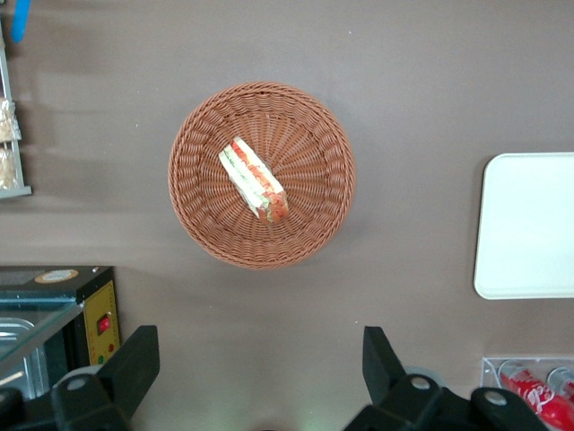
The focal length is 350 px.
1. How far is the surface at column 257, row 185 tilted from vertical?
~41 degrees
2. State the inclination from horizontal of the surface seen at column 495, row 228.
~0 degrees
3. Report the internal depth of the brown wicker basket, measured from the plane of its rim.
~43 millimetres
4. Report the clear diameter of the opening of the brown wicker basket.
~273 millimetres
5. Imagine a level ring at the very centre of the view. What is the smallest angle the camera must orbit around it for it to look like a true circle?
~11 degrees
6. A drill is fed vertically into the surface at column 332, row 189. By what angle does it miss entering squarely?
~54 degrees
